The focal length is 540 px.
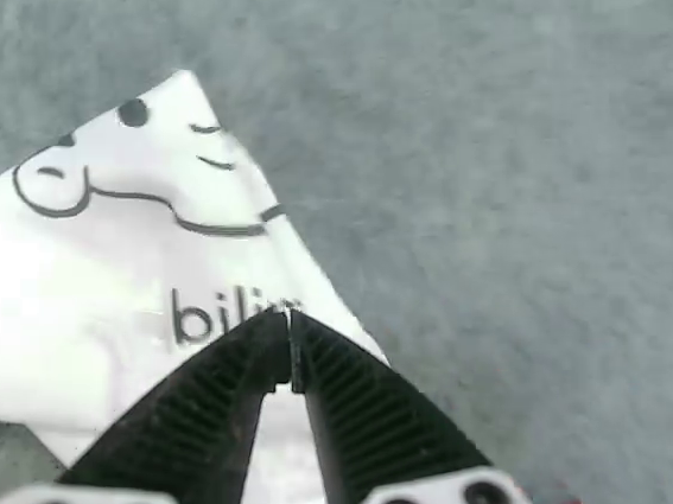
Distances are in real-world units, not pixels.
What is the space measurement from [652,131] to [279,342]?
0.732 ft

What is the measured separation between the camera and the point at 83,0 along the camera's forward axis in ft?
0.627

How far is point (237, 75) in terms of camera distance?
0.676ft

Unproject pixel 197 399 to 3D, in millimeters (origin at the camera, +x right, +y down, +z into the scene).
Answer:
(-26, 27, 100)

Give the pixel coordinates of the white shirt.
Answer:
(100,248)

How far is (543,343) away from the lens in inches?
9.85

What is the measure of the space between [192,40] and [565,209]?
0.175 metres

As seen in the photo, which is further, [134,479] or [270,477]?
[270,477]

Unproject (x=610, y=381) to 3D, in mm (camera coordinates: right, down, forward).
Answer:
(130, 61, 261)

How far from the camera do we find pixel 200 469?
84 millimetres

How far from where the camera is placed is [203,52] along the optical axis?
20.2cm

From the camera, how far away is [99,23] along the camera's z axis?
193 mm

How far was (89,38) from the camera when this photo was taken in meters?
0.192

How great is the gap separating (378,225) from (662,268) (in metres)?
0.145

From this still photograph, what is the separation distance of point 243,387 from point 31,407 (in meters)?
0.108

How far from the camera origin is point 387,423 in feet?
0.313

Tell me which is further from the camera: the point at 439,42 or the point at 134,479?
the point at 439,42

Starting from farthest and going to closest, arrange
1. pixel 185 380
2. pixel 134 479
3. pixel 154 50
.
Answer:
pixel 154 50, pixel 185 380, pixel 134 479
